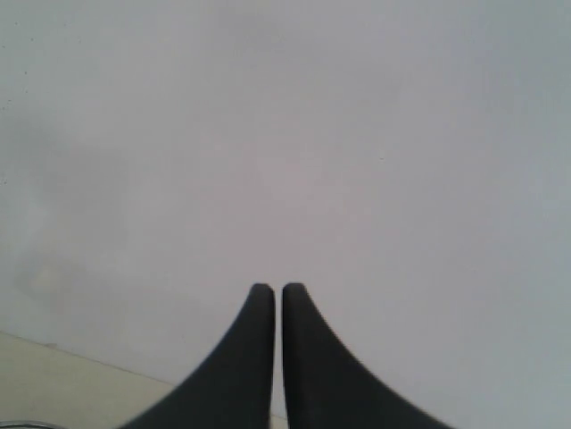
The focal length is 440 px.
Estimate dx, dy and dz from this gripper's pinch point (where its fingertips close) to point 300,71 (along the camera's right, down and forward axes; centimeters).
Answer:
(2.4, -21.5, 53.0)

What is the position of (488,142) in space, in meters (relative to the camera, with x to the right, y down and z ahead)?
(0.308, -0.079, 0.668)

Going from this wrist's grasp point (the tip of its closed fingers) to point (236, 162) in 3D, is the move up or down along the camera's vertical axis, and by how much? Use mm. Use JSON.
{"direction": "up", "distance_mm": 83}

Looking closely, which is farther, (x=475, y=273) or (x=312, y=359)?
(x=475, y=273)

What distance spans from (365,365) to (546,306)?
316 millimetres

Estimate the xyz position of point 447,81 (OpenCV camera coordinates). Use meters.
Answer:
(0.238, -0.166, 0.648)

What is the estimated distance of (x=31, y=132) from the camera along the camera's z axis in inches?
26.89

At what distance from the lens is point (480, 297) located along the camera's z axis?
73.2 cm

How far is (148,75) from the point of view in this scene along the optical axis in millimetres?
658

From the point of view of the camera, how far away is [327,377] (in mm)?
73

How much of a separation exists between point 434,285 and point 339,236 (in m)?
0.180

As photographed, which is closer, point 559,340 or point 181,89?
point 181,89

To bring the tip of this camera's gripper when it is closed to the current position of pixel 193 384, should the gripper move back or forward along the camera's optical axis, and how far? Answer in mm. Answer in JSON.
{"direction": "back", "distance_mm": 49}

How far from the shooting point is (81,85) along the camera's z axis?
2.178 feet

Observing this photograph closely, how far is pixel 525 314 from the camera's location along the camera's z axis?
739 millimetres

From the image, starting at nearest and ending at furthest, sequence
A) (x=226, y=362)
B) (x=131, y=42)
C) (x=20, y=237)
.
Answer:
(x=226, y=362) < (x=131, y=42) < (x=20, y=237)

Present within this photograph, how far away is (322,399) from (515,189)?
71.2 cm

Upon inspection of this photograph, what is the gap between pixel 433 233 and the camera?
2.314 feet

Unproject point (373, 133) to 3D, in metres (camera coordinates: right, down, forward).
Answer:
(0.135, -0.094, 0.670)

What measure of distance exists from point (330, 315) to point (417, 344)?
6.23 inches

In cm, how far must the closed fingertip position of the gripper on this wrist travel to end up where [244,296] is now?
64.4

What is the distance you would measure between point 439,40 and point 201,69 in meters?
0.347

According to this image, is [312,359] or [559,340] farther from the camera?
[559,340]

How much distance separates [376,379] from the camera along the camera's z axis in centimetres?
7.3

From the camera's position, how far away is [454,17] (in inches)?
24.63

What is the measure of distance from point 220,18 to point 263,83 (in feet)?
0.355

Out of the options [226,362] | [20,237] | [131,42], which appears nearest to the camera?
[226,362]
